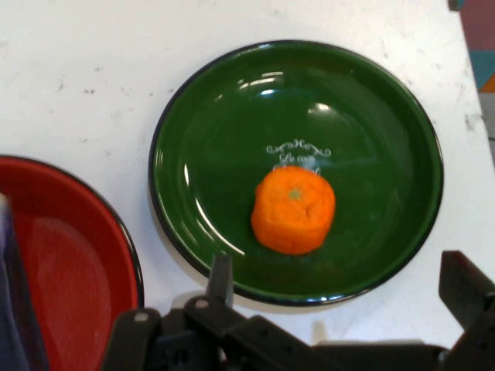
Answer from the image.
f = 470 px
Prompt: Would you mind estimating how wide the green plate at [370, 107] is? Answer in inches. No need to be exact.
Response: about 9 inches

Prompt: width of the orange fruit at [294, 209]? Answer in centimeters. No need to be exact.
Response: about 6 centimeters

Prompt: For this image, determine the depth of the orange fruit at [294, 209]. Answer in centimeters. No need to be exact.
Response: about 33 centimeters

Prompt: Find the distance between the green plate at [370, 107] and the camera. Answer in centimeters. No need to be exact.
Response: about 40 centimeters

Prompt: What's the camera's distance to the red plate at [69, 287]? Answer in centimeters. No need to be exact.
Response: about 35 centimeters

